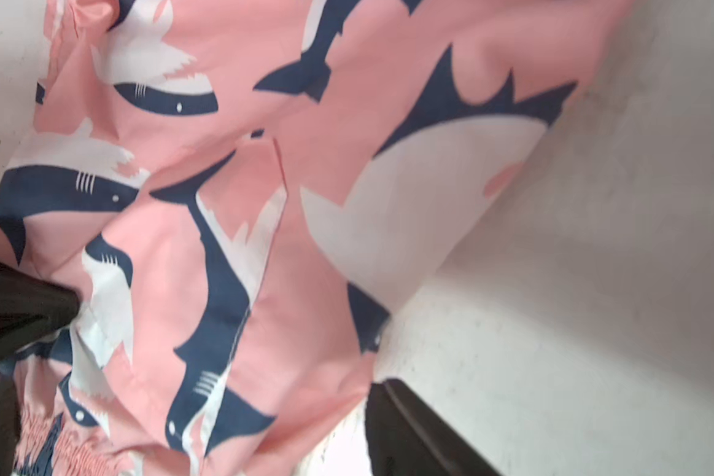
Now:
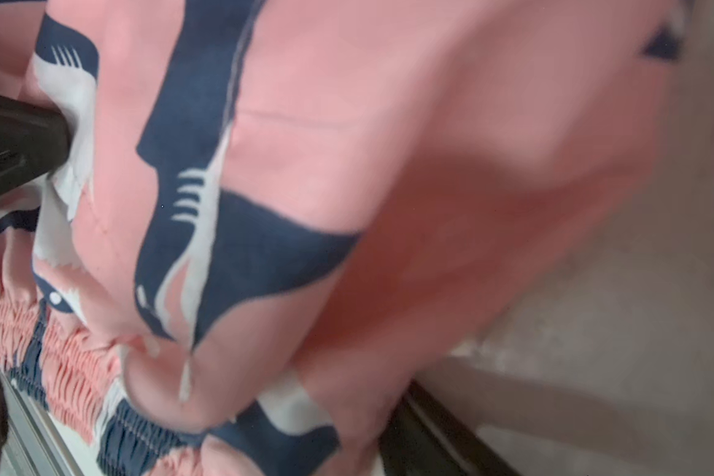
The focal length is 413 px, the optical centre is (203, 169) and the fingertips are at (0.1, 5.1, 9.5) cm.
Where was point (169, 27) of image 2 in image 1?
[199, 301]
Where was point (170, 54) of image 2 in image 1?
[201, 316]
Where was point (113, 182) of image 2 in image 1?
[150, 359]
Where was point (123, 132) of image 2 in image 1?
[164, 337]
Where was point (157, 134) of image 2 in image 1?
[184, 351]
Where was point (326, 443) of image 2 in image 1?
out of view
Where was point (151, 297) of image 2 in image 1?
[180, 429]
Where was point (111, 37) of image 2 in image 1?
[155, 280]
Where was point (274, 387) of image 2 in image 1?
out of view
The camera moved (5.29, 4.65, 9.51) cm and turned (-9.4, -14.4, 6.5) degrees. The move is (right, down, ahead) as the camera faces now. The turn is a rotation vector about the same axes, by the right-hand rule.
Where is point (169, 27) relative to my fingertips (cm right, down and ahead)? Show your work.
Match in image 1: (199, 301)
Lens distortion: small, but non-square pixels can throw off triangulation
Depth: about 8.0 cm
Right of the camera: about -0.7 cm
Down from the camera: about -2.6 cm
From the fingertips = (right, down, depth) - fingertips = (-0.7, -2.6, 8.0) - (0.1, 5.1, 9.5) = (-0.8, -7.7, -1.5) cm
Between the fingers? no
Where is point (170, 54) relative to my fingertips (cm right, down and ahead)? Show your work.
Match in image 1: (201, 316)
Lens distortion: small, but non-square pixels can throw off triangulation
Depth: about 8.0 cm
Right of the camera = (x - centre x) * depth / focal length = (170 - 203) * 8.0 / 413 = -0.6 cm
Down from the camera = (y - centre y) * depth / focal length = (54 - 169) * 8.0 / 413 = -2.2 cm
From the fingertips = (right, down, depth) - fingertips = (-0.6, -2.2, 8.0) - (0.1, 5.1, 9.5) = (-0.7, -7.3, -1.5) cm
Between the fingers? no
